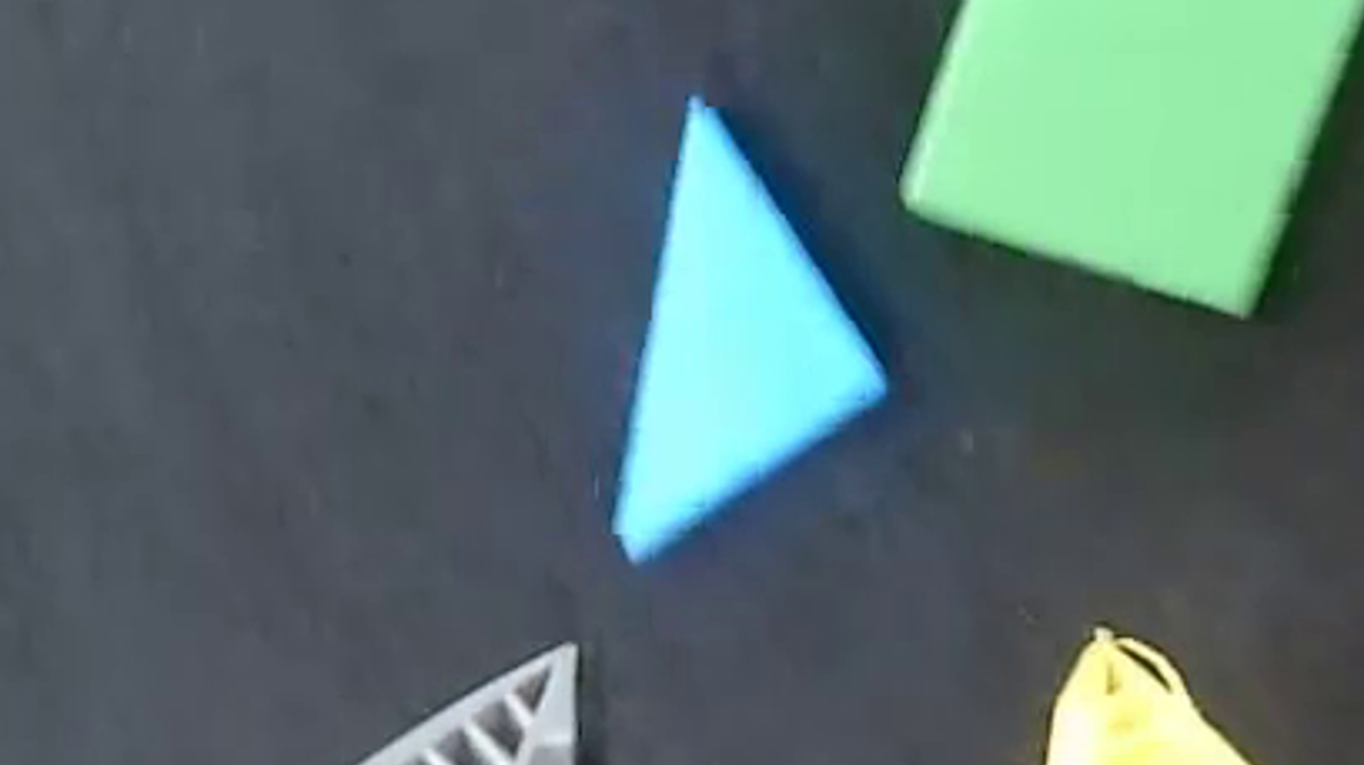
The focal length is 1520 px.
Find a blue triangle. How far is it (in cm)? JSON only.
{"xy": [753, 365], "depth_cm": 15.5}
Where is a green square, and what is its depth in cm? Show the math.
Position in the image: (1148, 48)
Endpoints: (956, 22), (1316, 136)
Apparent size = √((1316 − 956)² + (136 − 22)²) = 378 px
True size ≈ 3.4 cm
Distance from the camera = focal length × true size / apparent size = 1520 × 3.4 / 378 = 13.7 cm
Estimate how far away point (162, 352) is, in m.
0.178
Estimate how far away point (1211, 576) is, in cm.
15.7
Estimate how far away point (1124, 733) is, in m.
0.117
